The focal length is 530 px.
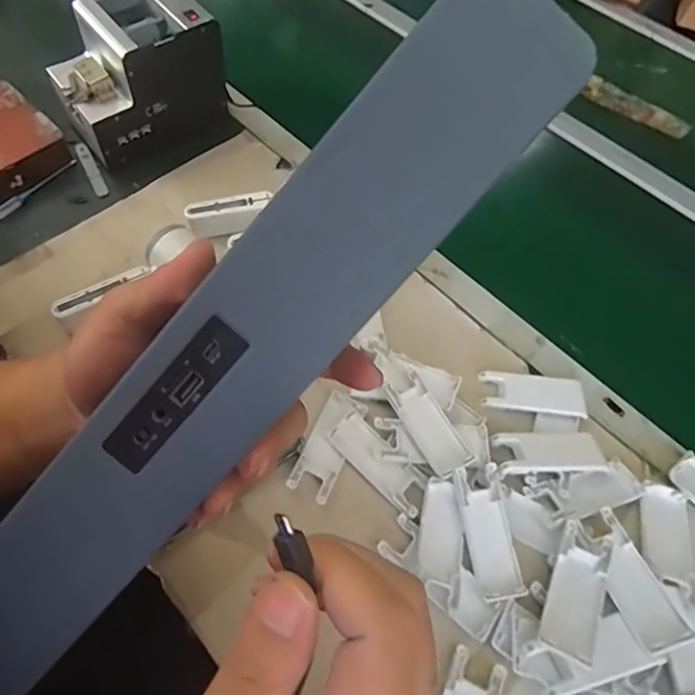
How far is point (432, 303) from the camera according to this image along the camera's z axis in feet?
1.999

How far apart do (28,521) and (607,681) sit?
0.426 m

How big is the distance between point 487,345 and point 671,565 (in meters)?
0.244

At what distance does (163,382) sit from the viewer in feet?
0.641

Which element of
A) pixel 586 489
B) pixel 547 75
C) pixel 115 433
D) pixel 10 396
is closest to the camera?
pixel 547 75

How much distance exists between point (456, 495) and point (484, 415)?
0.319 feet

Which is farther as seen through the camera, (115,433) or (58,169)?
(58,169)

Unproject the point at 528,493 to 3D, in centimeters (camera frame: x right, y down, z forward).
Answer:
(16.4, 13.1, 50.7)

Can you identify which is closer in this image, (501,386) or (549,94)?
(549,94)

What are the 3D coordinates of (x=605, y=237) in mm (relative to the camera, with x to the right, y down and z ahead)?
(345, -150, 733)

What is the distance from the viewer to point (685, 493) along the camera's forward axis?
1.704 feet

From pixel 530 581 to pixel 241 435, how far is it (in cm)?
36.6

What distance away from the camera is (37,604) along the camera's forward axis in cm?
21.6

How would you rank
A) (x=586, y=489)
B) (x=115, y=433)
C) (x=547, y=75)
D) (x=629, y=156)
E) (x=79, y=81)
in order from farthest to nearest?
(x=629, y=156), (x=79, y=81), (x=586, y=489), (x=115, y=433), (x=547, y=75)

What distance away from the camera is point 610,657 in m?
0.432

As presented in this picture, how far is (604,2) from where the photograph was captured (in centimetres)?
95.0

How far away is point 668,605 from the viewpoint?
17.46 inches

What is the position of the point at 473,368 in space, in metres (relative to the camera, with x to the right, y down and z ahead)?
(0.133, 0.021, 0.578)

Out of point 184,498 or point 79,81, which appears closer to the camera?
point 184,498

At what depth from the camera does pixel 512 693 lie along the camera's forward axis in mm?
438

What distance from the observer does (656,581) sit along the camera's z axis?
455mm

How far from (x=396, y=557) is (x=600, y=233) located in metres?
0.523

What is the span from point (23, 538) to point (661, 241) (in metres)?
0.757
